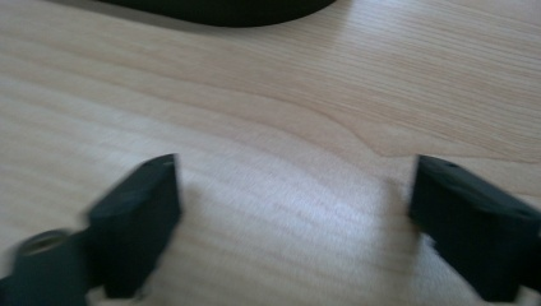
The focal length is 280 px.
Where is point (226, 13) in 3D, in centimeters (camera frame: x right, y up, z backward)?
(-2.1, 6.7, -13.2)

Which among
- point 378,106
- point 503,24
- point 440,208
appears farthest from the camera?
point 503,24

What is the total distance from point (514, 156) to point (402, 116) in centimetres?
4.8

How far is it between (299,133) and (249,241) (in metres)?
0.048

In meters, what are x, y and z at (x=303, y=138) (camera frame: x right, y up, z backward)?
(0.014, 0.006, -0.115)

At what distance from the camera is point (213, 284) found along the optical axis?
90 millimetres

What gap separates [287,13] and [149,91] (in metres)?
0.077

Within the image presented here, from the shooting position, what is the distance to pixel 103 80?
0.406 ft

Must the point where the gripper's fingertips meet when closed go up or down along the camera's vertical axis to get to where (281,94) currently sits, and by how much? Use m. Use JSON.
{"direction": "up", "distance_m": 0.034}

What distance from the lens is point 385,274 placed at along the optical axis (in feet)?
0.309

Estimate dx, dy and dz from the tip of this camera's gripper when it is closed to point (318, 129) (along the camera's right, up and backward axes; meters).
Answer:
(0.012, 0.018, -0.005)

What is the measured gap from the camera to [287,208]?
0.103m

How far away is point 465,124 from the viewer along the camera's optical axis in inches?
4.74

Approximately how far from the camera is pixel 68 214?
99mm

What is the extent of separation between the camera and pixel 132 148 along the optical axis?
0.109m

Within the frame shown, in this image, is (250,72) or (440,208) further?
(250,72)

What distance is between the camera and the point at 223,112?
0.119 meters

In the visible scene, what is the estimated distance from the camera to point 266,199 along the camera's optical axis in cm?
10.4

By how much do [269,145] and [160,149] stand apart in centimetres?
4.4

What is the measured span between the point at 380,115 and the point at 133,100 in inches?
4.26

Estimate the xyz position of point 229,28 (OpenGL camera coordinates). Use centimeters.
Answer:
(-2.0, 6.3, -13.9)

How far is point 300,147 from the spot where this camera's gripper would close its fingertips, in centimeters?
1.2

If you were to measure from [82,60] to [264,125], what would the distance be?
0.301 feet

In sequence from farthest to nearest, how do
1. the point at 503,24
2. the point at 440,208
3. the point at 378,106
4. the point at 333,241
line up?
the point at 503,24 → the point at 378,106 → the point at 333,241 → the point at 440,208

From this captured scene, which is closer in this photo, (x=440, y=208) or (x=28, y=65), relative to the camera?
(x=440, y=208)

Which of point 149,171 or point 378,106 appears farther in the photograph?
point 378,106

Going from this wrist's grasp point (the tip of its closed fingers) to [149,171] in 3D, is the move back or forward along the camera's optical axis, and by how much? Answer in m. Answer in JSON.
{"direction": "back", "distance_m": 0.035}
